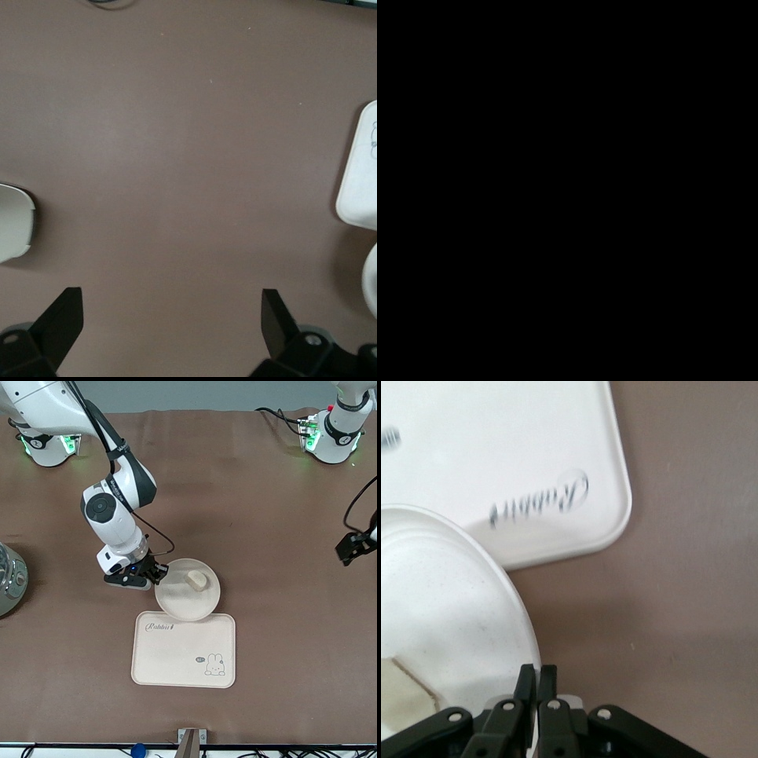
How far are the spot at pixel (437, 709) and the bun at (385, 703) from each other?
About 3.2 cm
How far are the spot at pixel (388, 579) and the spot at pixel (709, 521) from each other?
About 22.0 cm
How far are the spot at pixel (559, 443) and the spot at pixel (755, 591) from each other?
About 17.8 cm
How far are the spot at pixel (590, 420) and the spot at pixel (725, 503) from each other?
About 11.5 cm
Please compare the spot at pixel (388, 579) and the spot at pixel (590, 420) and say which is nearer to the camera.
The spot at pixel (388, 579)
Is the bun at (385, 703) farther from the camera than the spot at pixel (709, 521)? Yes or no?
No
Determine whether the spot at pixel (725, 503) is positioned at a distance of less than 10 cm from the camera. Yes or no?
No
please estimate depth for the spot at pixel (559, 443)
About 23.6 cm
